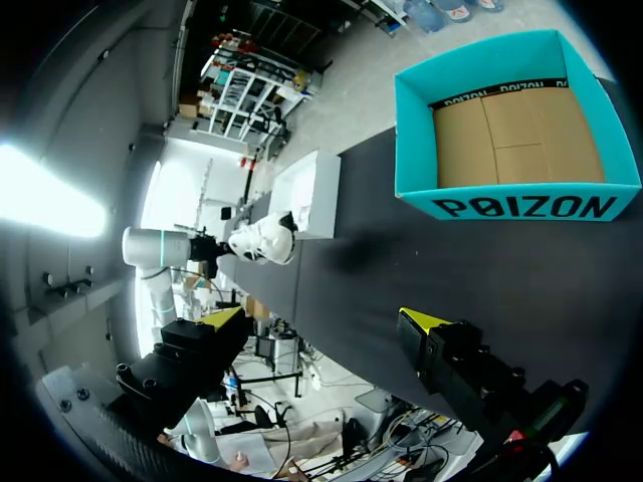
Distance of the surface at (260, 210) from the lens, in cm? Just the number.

141.8

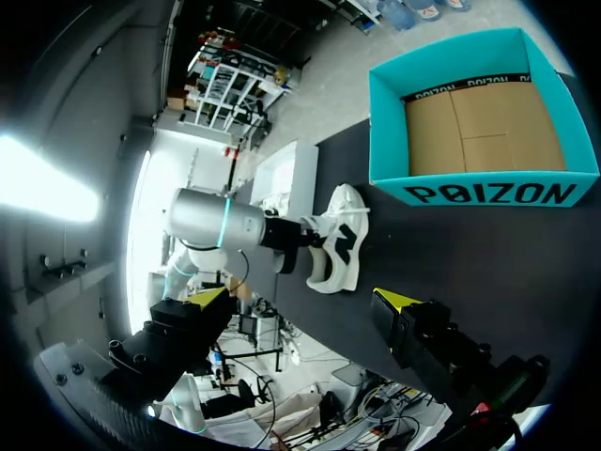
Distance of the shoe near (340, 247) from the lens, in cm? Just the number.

47.0

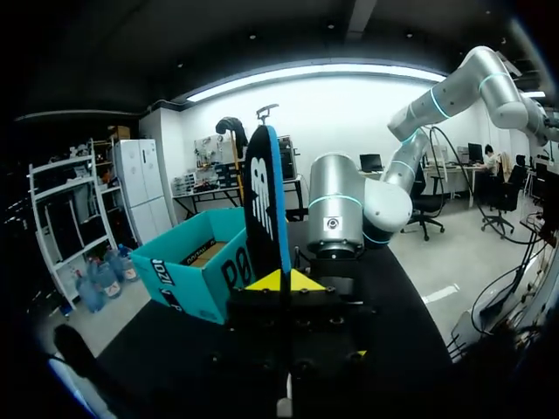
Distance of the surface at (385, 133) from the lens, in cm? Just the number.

255.9

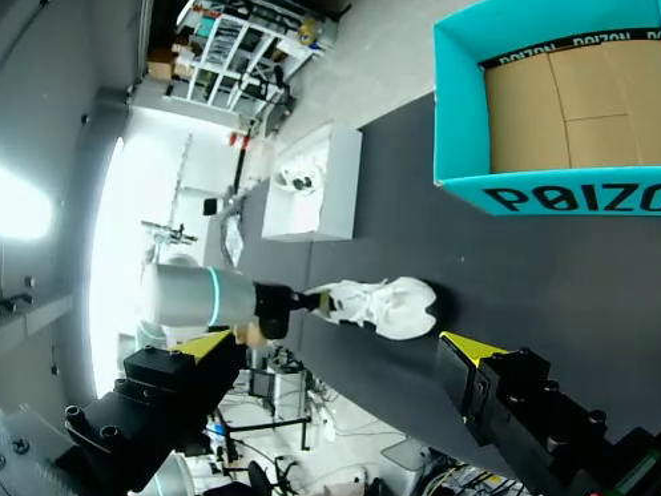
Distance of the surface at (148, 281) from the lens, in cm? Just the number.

36.4

